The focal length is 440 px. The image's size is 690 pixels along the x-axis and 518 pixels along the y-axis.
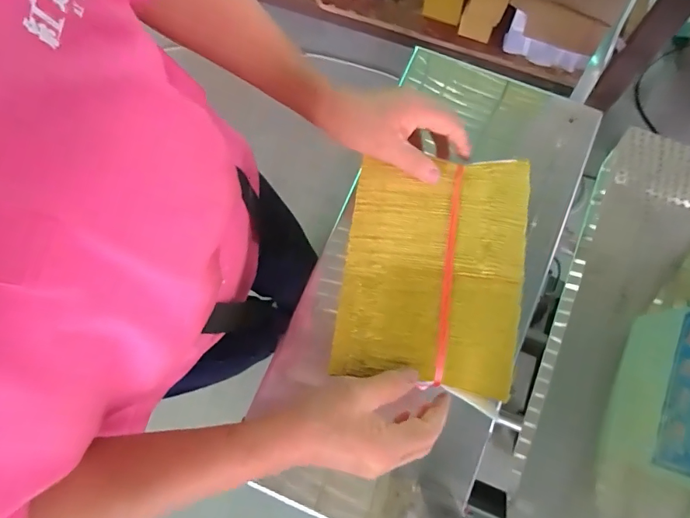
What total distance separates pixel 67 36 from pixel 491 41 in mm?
1029

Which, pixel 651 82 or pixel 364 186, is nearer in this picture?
pixel 364 186

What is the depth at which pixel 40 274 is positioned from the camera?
0.624 ft

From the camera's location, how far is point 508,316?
37.5 centimetres

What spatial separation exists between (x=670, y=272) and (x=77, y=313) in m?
1.11

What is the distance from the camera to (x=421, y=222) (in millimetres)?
404

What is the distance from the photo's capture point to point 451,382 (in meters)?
0.38

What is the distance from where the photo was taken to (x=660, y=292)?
942 millimetres

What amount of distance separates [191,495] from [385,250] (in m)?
0.25

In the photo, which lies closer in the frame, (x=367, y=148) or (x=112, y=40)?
(x=112, y=40)

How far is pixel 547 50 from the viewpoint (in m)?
0.96

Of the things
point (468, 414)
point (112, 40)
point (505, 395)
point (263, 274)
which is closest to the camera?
point (112, 40)

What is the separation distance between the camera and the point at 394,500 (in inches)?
18.47

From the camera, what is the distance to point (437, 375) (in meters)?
0.38

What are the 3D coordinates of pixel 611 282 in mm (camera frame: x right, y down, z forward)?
(645, 57, 1013)

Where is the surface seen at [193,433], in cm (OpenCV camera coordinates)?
(-12.2, 14.1, 36.2)

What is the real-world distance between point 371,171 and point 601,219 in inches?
32.41

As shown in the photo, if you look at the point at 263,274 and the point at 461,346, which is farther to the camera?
the point at 263,274

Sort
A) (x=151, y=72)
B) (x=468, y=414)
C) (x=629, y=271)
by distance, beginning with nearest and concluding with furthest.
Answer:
(x=151, y=72), (x=468, y=414), (x=629, y=271)

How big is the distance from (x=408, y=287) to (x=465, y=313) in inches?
2.18

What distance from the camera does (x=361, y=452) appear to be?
335mm

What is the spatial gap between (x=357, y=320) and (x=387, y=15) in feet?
3.08

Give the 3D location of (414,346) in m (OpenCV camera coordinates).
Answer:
(0.062, 0.077, 0.380)
